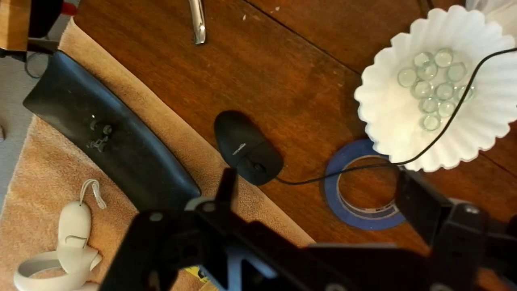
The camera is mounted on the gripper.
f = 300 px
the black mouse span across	2.3 inches.
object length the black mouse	4.2 inches.
